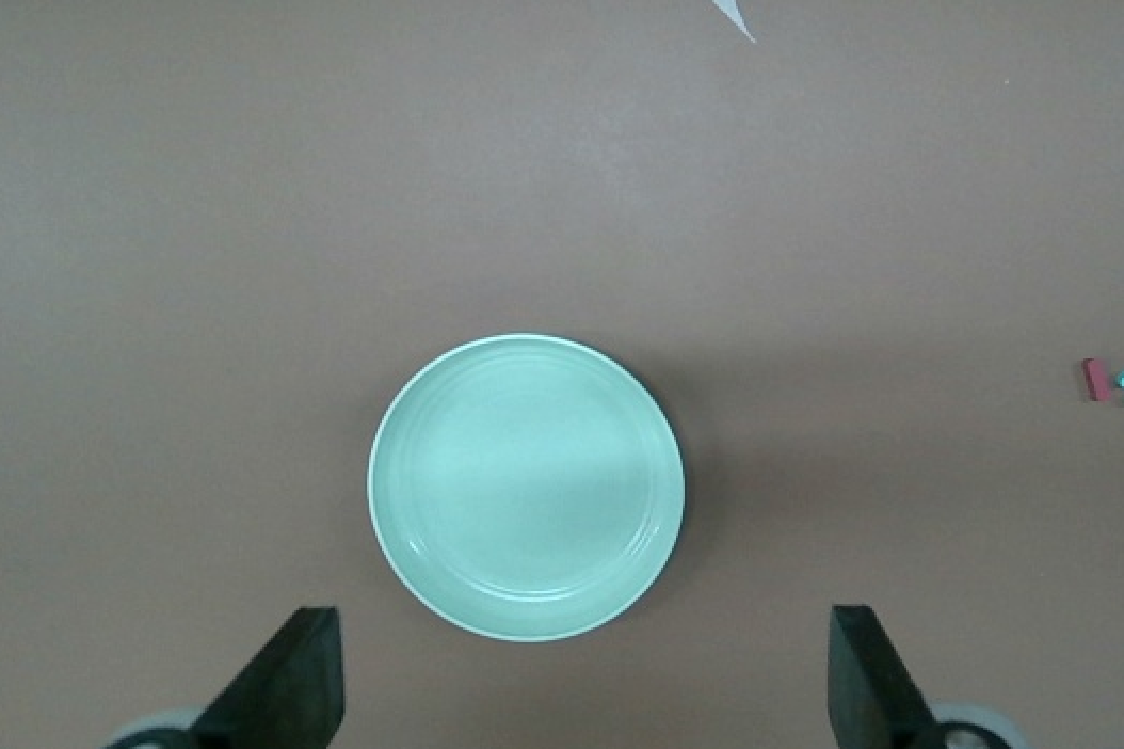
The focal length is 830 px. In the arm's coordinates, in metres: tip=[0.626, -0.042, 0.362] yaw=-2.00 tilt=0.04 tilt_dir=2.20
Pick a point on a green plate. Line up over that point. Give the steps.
Green plate: at (525, 487)
Where the gripper would land: (635, 339)
Offset right in the picture ≈ -0.072 m
Offset up in the picture ≈ -0.095 m
Picture right, in the arm's axes = (cos(yaw), sin(yaw)) = (cos(-2.00), sin(-2.00)) = (-0.416, -0.909)
Picture up, in the arm's axes = (-sin(yaw), cos(yaw)) = (0.909, -0.416)
Move = offset right * picture right + offset up * picture up = -0.072 * (-0.416, -0.909) + (-0.095) * (0.909, -0.416) = (-0.056, 0.105) m
Target = tip + move = (0.626, -0.042) + (-0.056, 0.105) = (0.570, 0.063) m
Length of the move = sqrt((-0.056)^2 + 0.105^2) = 0.119 m
Lined up before the move (within 0.02 m)? 0.119 >= 0.02, so no
